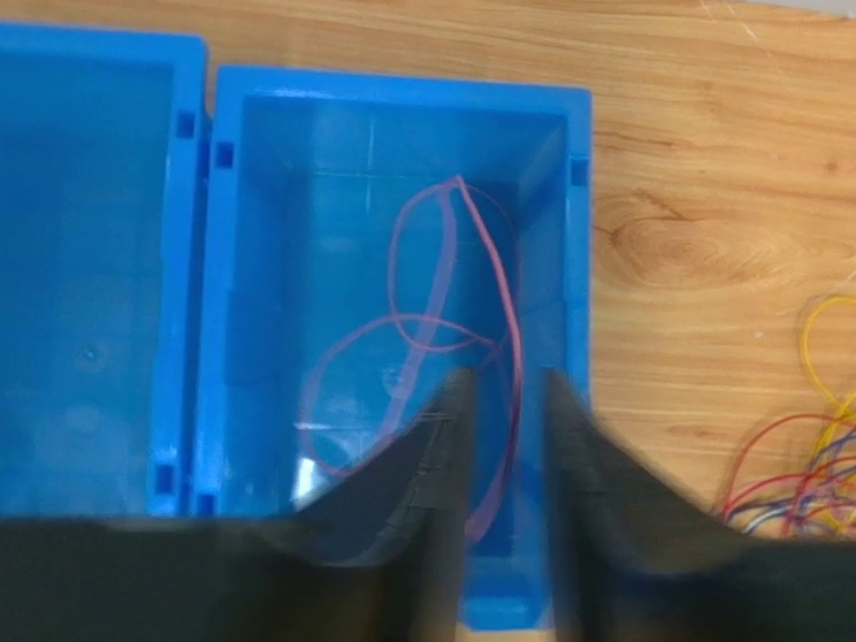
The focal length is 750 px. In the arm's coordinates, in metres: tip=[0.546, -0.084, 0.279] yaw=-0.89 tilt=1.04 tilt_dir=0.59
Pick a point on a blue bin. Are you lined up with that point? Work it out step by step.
Blue bin: at (334, 140)
Where the gripper would land if lowered straight down: (436, 401)
Offset right in the picture ≈ -0.055 m
Offset up in the picture ≈ 0.119 m
Picture right, in the arm's axes = (cos(yaw), sin(yaw)) = (cos(-0.89), sin(-0.89)) = (0.629, -0.777)
Picture up, in the arm's axes = (-sin(yaw), cos(yaw)) = (0.777, 0.629)
Move = offset right · picture right + offset up · picture up = -0.055 · (0.629, -0.777) + 0.119 · (0.777, 0.629) = (0.058, 0.118) m
Target = tip + move = (0.546, -0.084) + (0.058, 0.118) = (0.604, 0.034) m
Distance to move = √(0.058² + 0.118²) = 0.131 m
Lined up (within 0.02 m)? 0.131 ≥ 0.02, so no
